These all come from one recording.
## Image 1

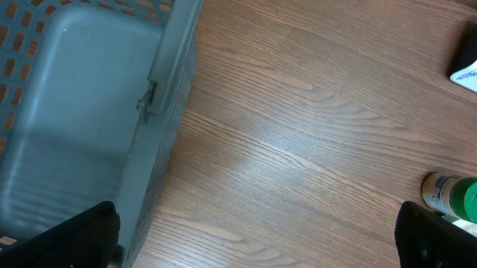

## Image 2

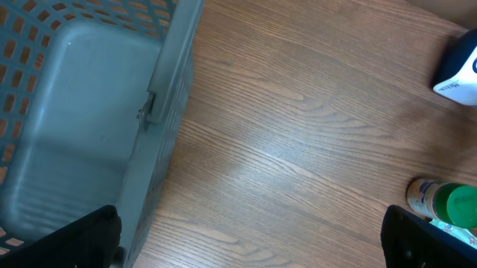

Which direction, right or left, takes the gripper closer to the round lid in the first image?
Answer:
right
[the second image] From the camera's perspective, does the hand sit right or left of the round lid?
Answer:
left
